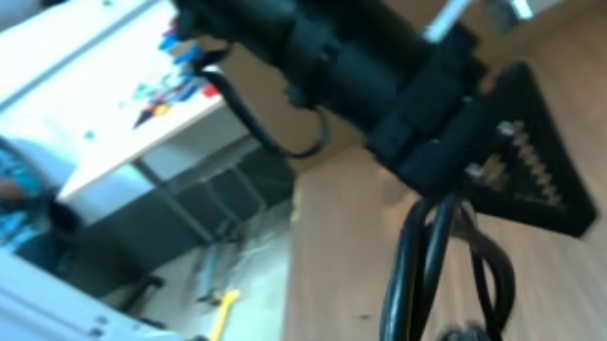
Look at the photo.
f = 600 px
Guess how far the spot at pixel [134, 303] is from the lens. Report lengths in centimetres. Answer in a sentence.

The spot at pixel [134, 303] has a depth from the camera of 280.2 cm.

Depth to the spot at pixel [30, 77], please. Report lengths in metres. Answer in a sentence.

The camera sees the spot at pixel [30, 77] at a depth of 2.525 m.

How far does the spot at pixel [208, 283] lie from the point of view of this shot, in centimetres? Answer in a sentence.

The depth of the spot at pixel [208, 283] is 251.8 cm.

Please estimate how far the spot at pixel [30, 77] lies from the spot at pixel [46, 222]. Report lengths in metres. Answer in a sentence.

The spot at pixel [30, 77] and the spot at pixel [46, 222] are 0.583 m apart.

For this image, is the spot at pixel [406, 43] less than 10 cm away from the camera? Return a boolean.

False

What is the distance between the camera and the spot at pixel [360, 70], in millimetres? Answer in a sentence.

The z-distance from the camera to the spot at pixel [360, 70] is 250 mm.

